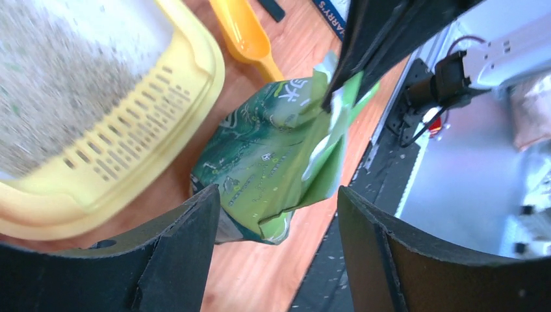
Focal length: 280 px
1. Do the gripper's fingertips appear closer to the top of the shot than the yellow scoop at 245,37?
No.
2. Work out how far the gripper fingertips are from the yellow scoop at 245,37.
Distance is 0.326 m.
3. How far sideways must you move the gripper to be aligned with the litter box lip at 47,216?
0.194 m to the left to line up with the litter box lip at 47,216.
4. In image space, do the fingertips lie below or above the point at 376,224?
The fingertips appear above the point at 376,224 in the image.
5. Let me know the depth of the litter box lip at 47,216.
The camera is 0.232 m from the litter box lip at 47,216.
